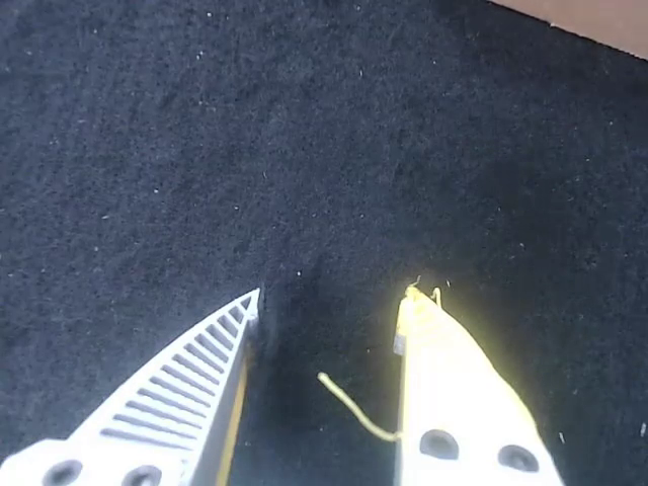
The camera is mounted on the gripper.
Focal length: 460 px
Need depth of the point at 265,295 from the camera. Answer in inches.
The depth is 6.2 inches.

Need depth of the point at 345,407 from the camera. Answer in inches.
The depth is 5.7 inches.

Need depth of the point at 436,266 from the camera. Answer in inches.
The depth is 6.3 inches.

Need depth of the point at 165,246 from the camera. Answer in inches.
The depth is 6.4 inches.

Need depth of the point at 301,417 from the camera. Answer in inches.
The depth is 5.5 inches.

